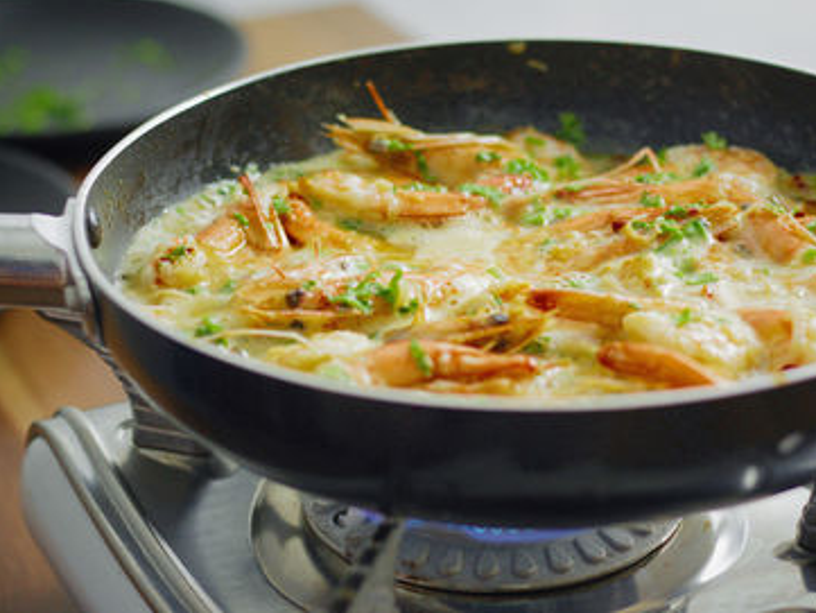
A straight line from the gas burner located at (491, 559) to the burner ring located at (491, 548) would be 4 mm long.
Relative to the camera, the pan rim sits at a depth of 469 mm.
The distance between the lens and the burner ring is 573 mm.
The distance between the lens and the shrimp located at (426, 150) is 694 mm.
